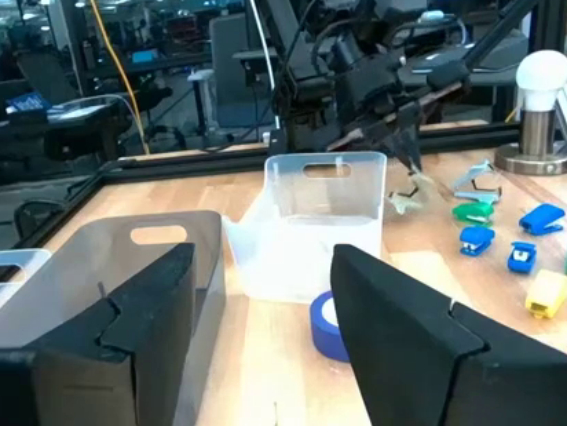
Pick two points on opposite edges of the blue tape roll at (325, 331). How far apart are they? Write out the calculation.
Real size: about 5.0 cm
Opposite edges: (317, 298), (333, 359)
Size in the image = sqrt((333 - 317)^2 + (359 - 298)^2) = 63 px
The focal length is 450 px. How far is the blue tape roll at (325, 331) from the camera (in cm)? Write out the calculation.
Depth = focal length * real size / size in the image = 450 * 5.0 / 63 = 35.7 cm
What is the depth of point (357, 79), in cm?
52.2
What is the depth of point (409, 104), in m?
0.511
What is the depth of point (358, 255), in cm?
9.6
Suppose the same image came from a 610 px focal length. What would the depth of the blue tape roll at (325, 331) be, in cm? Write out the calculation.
Depth = focal length * real size / size in the image = 610 * 5.0 / 63 = 48.4 cm
